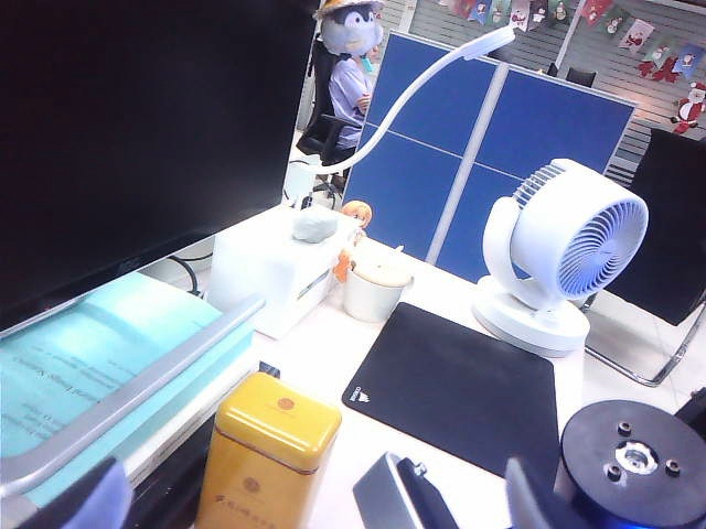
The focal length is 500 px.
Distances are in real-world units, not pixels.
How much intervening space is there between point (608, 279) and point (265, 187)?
59.6cm

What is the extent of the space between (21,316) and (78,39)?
0.559 feet

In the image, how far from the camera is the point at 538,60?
4.74m

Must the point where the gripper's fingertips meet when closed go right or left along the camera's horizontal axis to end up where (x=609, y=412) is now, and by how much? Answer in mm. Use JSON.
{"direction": "right", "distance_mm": 130}

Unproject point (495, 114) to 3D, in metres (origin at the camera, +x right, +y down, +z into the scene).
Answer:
(0.651, -0.743, 2.453)

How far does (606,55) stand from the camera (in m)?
4.52

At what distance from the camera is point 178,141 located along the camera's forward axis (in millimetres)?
397

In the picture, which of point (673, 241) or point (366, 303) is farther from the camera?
point (673, 241)

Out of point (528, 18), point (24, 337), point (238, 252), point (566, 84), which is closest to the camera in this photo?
point (24, 337)

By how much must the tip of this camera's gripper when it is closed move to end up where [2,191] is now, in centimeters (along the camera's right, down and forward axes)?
(-18.3, -7.8, 17.4)

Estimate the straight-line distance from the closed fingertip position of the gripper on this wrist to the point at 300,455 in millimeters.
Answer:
273

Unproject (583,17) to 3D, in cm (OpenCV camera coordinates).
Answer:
(197.2, -223.0, 449.9)

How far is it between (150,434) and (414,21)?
546.0cm

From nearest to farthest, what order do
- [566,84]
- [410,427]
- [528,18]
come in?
[410,427] < [566,84] < [528,18]

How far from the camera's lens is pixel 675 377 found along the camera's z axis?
272.2 centimetres

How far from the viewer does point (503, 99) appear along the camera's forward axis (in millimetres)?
2421

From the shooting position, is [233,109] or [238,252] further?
[238,252]

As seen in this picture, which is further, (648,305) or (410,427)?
(648,305)

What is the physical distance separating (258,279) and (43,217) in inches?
14.15

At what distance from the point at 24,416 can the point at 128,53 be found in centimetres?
25.7

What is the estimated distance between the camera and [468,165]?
2.57 meters

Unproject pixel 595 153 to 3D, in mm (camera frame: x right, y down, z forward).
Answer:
(1073, -519, 2321)

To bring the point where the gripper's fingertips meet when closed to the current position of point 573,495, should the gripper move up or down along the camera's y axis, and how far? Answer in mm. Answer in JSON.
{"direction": "down", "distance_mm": 66}

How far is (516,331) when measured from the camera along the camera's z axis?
837 mm

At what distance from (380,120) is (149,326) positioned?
2.35 metres

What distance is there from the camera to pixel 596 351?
2.77 m

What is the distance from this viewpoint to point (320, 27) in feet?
1.75
